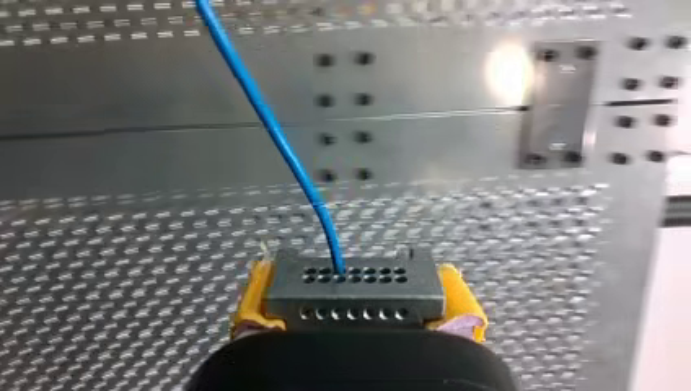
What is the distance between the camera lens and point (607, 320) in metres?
0.452

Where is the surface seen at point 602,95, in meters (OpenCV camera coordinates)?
(0.202, -0.090, 0.390)

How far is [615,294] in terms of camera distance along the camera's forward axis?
44.4cm

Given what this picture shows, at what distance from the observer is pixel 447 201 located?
0.414 metres

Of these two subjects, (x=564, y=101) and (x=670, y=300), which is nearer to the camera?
(x=564, y=101)

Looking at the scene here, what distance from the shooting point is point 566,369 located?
0.467 m

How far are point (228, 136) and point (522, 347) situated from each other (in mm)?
326

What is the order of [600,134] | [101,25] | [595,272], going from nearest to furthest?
[101,25] < [600,134] < [595,272]

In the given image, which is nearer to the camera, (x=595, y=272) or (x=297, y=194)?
(x=297, y=194)

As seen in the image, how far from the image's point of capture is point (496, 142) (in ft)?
1.312

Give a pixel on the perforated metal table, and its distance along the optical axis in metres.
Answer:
(121, 245), 0.418 metres

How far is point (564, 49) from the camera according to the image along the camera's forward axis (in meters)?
0.374

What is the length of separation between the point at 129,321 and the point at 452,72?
350 mm

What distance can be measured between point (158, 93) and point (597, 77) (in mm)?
342

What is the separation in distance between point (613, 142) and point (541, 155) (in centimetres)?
6.1

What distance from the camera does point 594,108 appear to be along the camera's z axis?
393 millimetres

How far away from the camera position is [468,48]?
37.7 centimetres

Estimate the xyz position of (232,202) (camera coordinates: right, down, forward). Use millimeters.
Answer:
(-96, -5, 410)
